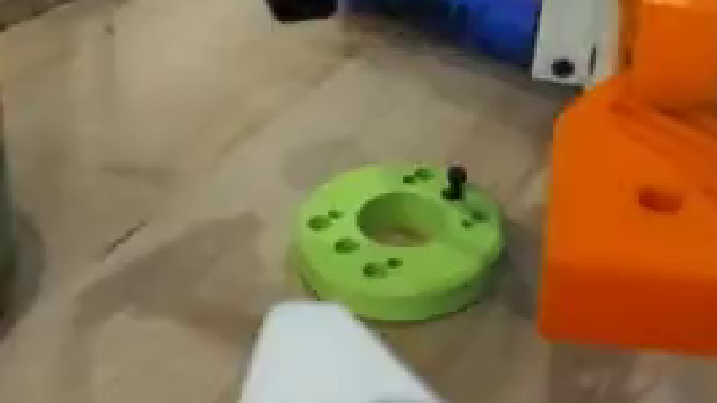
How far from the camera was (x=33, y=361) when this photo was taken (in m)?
0.389

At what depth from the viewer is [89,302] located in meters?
0.414

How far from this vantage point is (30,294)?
41.8 cm

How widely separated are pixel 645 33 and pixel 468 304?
0.218 meters

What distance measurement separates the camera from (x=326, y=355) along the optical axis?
14.2 centimetres

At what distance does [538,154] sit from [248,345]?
18.3 centimetres

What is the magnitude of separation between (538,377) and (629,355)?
40 mm

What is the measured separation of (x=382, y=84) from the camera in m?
0.546

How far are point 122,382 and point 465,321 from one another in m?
0.131

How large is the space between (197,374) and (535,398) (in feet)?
0.414

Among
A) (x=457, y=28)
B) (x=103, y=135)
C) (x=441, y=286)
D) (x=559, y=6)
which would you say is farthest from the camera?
(x=457, y=28)

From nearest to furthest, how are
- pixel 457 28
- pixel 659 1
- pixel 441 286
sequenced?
pixel 659 1, pixel 441 286, pixel 457 28

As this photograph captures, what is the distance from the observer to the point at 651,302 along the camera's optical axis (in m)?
0.161

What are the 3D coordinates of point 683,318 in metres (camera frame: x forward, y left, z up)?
(0.162, -0.056, -0.020)

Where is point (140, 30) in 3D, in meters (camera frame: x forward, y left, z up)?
(0.594, 0.123, 0.099)

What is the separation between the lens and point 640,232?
16.6 cm

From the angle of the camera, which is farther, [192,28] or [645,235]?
[192,28]

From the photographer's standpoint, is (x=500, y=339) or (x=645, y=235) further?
(x=500, y=339)

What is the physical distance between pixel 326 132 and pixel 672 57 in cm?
32.4

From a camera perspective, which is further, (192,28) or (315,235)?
(192,28)

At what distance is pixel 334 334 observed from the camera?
147mm

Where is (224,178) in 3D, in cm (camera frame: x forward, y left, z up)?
(47.7, 6.1, 1.1)

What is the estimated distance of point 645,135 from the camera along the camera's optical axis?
7.52 inches
